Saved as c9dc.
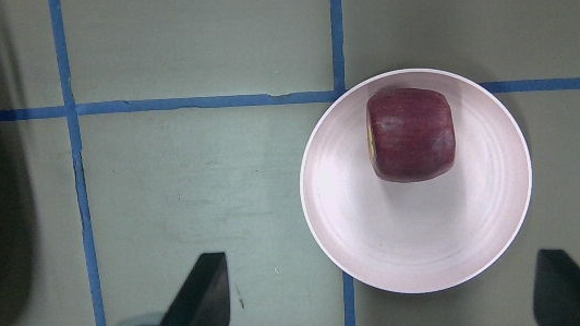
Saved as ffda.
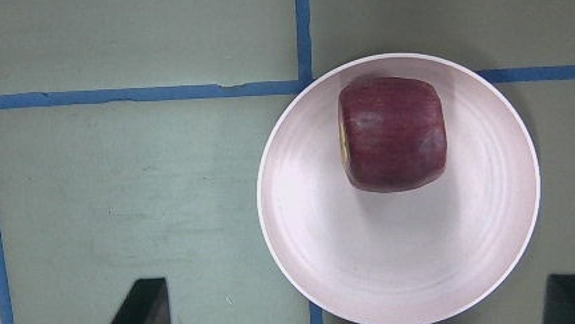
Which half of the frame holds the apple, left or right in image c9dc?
right

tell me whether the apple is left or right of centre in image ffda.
right

